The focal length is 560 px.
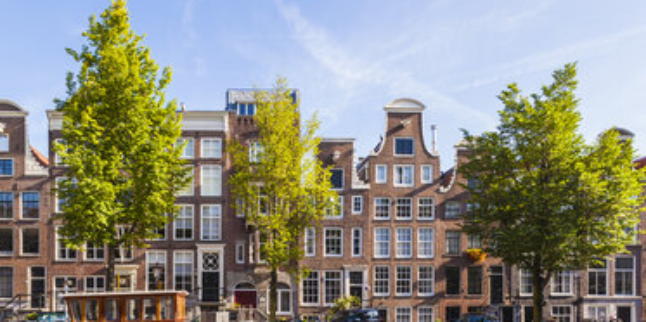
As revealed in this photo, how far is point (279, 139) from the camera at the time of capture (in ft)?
94.6

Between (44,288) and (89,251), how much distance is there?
12.3ft

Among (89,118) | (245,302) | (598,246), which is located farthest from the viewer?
(245,302)

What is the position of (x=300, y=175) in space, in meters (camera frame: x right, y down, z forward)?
(-1.24, 0.79, 28.99)

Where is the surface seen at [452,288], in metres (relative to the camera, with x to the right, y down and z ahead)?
(8.54, 8.59, 38.48)

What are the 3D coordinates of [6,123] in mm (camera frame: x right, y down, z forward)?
(-20620, -2497, 34262)

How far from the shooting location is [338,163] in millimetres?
38411

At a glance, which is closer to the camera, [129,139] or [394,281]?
[129,139]

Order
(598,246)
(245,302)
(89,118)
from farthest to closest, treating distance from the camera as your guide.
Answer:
(245,302) > (598,246) > (89,118)

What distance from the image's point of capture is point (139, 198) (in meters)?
24.2

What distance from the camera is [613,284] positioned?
134 ft

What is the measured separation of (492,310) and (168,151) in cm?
2448

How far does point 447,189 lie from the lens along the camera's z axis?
39.3 m

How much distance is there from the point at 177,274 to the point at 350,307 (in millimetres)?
11482

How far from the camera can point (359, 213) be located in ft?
125

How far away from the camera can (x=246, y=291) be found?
118 ft

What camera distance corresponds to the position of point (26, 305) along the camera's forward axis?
109 ft

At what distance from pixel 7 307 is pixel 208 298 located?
12.7m

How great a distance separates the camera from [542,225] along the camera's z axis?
30000 mm

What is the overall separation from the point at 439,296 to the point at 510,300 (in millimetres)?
4717

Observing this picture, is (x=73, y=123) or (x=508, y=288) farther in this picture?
(x=508, y=288)

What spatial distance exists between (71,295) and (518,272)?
29.1 metres

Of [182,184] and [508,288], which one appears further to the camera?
[508,288]
